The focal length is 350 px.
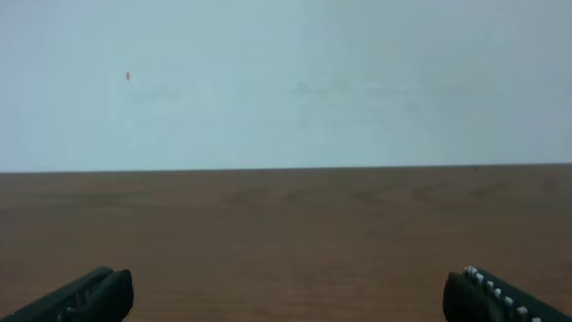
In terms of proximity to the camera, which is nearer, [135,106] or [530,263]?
[530,263]

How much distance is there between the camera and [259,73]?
1.852ft

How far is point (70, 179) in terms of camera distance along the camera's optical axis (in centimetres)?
58.5

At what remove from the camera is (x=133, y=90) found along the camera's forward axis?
0.565 meters

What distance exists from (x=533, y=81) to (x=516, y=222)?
0.902ft

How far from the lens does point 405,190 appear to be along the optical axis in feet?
1.870

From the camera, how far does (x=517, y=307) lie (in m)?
0.072

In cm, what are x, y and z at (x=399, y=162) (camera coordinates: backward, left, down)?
(-64.8, -21.2, 0.3)

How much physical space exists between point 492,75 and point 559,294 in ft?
1.217

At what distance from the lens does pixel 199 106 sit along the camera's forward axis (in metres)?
0.581

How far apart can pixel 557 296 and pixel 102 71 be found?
0.672 m

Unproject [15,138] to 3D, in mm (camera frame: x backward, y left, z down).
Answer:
(-587, 455, -37)

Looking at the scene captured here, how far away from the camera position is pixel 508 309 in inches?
2.94

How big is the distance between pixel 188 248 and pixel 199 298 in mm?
86

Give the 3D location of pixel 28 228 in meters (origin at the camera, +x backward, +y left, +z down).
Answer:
(-0.463, 0.342, 0.089)

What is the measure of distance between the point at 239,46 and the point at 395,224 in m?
0.355

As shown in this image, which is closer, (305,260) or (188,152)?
(305,260)

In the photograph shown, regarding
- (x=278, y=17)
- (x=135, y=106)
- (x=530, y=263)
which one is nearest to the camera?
(x=530, y=263)

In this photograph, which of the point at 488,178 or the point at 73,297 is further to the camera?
the point at 488,178

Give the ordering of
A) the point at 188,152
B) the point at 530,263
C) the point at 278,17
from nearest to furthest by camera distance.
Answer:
the point at 530,263 → the point at 278,17 → the point at 188,152

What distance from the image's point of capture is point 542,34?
568mm

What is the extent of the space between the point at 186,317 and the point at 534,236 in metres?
0.452

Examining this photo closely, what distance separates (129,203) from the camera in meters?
0.521
